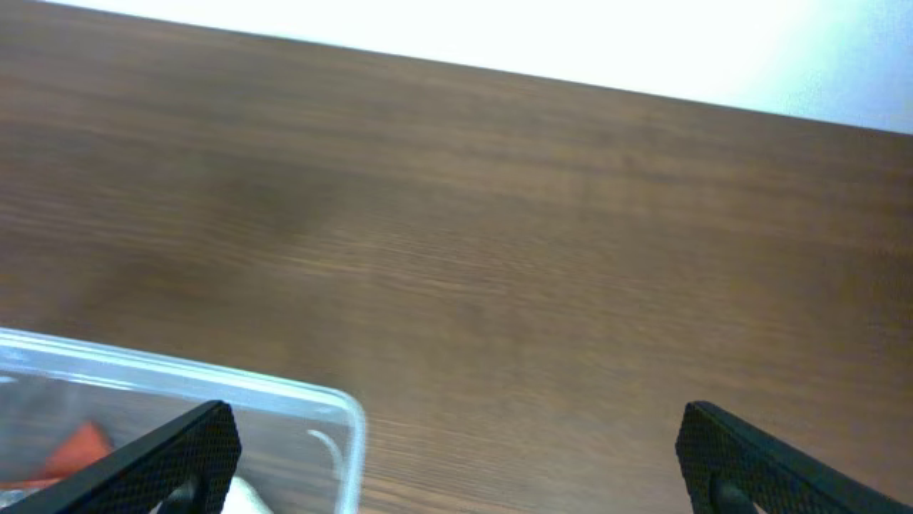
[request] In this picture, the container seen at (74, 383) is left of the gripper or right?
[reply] left
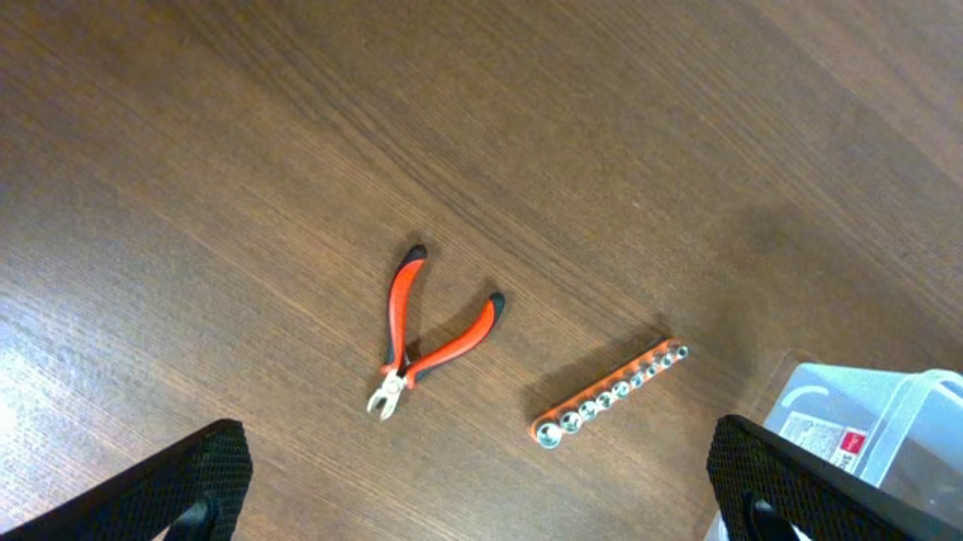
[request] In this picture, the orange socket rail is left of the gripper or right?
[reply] right
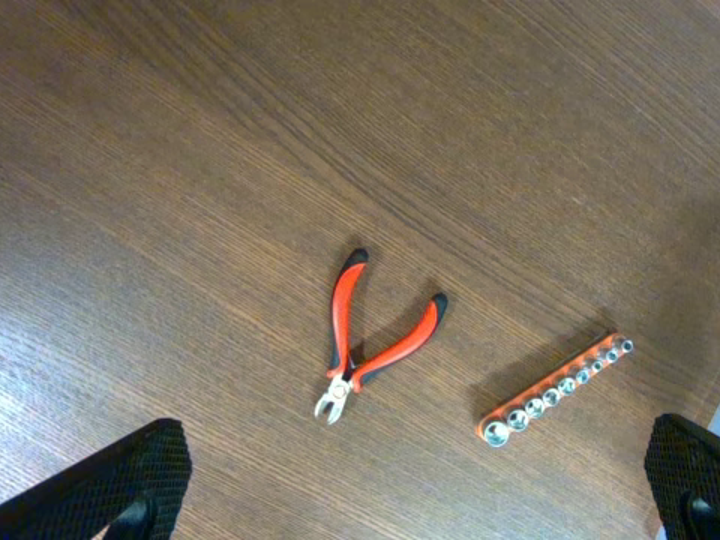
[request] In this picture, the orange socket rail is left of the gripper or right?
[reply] right
